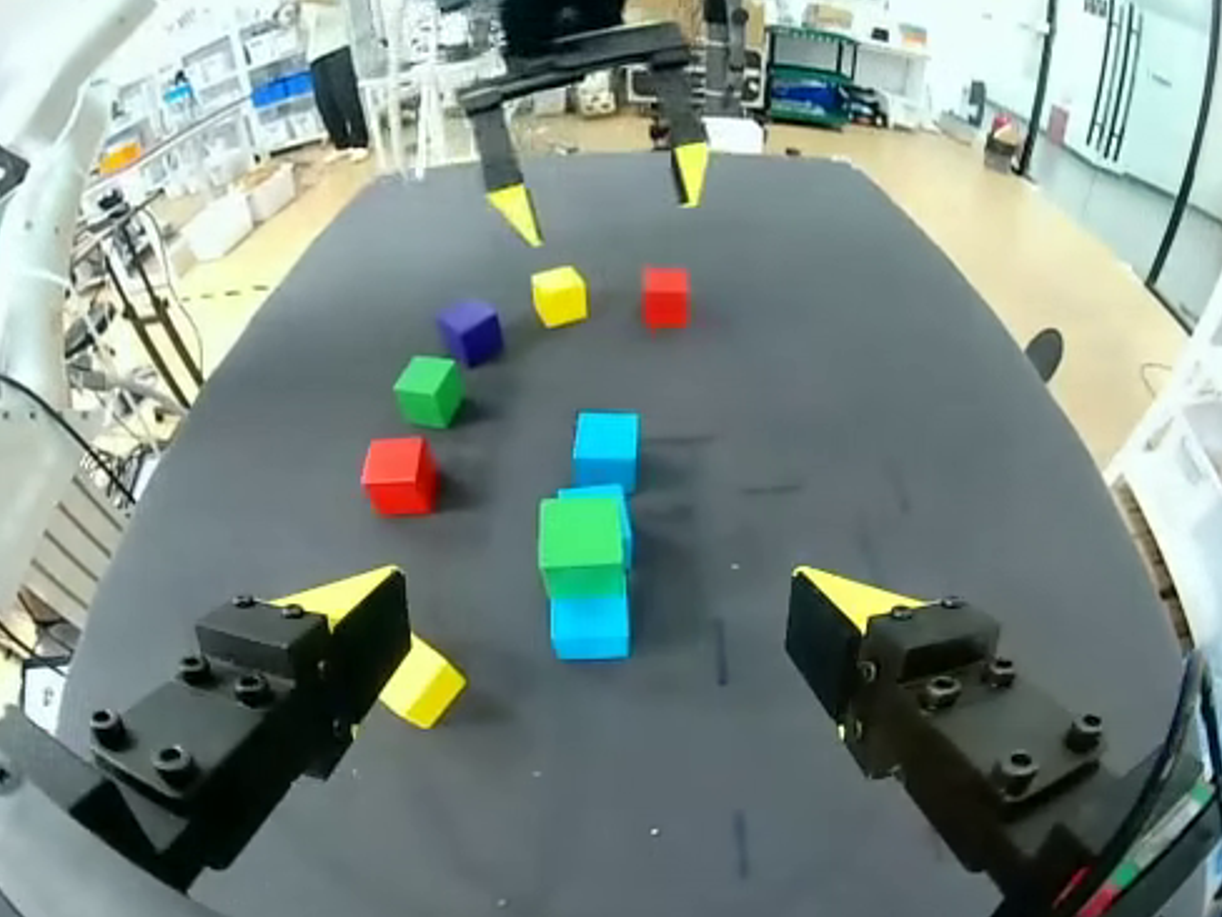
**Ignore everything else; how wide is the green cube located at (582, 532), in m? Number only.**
0.030

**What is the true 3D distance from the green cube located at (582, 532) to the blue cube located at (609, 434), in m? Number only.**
0.081

